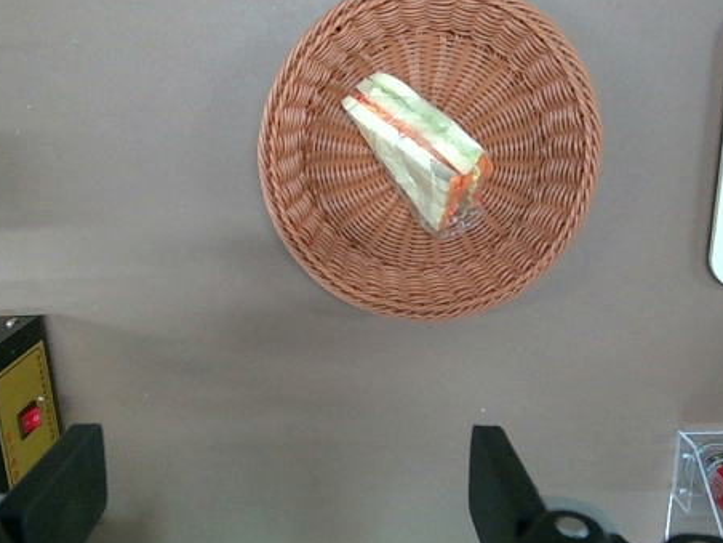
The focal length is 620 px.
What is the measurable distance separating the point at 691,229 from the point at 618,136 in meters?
0.12

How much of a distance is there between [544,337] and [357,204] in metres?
0.23

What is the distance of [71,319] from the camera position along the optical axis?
622 millimetres

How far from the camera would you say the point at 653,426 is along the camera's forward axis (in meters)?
0.66

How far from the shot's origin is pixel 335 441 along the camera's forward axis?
26.04 inches

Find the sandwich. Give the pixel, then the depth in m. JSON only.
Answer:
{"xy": [419, 148], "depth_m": 0.475}

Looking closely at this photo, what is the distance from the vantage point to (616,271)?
614 millimetres

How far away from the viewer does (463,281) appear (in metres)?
0.58

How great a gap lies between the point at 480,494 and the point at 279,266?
48.4 cm

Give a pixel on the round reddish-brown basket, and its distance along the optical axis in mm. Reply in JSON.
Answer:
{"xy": [543, 132], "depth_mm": 565}

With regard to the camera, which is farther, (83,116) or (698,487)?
(698,487)

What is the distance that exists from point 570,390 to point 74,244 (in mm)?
520

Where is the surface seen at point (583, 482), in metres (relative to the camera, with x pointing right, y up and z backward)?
(0.234, -0.223, -0.677)

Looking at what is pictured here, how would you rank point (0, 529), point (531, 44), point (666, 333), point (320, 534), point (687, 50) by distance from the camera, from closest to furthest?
point (0, 529) → point (531, 44) → point (687, 50) → point (666, 333) → point (320, 534)

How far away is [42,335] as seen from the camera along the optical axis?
0.61 meters

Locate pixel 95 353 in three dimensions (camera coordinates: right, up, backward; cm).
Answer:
(-27.4, -8.4, -63.2)

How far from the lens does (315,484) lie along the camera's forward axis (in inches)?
26.59

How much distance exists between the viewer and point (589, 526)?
10.7 centimetres

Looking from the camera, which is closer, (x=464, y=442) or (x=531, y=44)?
(x=531, y=44)
